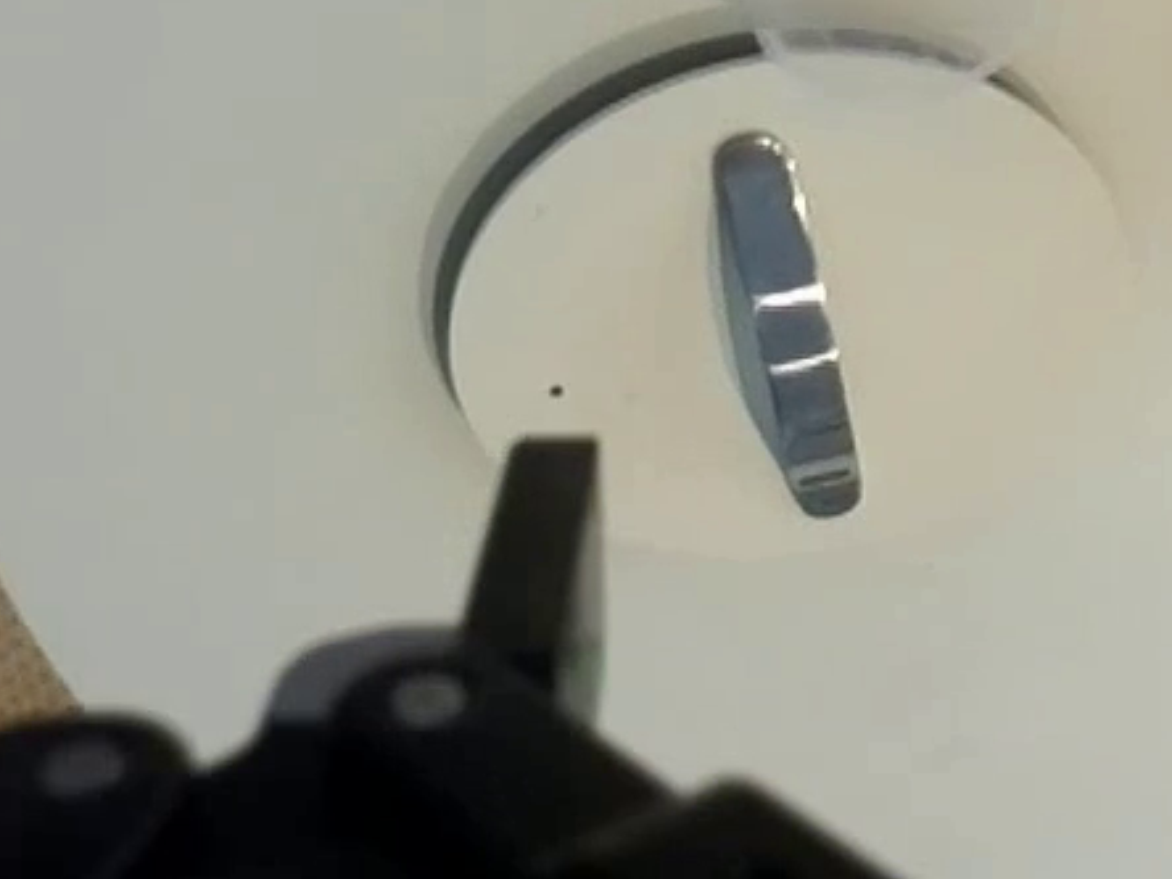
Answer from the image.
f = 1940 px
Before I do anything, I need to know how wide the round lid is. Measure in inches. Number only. 8.2
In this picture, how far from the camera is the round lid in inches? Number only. 21.2
